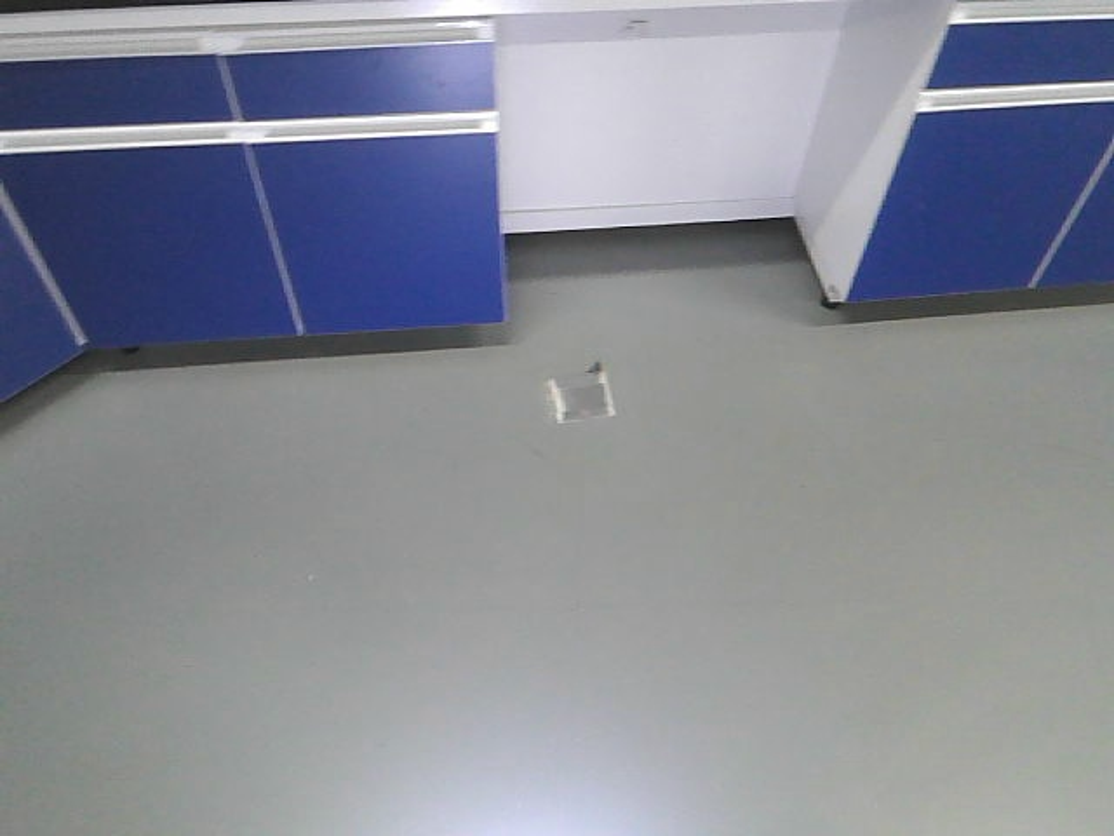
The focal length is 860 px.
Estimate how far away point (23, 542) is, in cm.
149.8
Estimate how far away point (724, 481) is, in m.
1.552
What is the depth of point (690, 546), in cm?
147.0
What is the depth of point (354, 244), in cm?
152.1
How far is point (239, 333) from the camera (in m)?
1.678
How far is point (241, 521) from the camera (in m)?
1.513
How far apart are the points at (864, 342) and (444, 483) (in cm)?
91.6
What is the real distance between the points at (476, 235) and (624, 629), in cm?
72.2
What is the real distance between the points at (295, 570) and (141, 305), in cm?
58.6
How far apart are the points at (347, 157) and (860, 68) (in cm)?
95.3
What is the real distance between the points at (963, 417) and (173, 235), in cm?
150.0
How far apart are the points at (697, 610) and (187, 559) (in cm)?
87.1
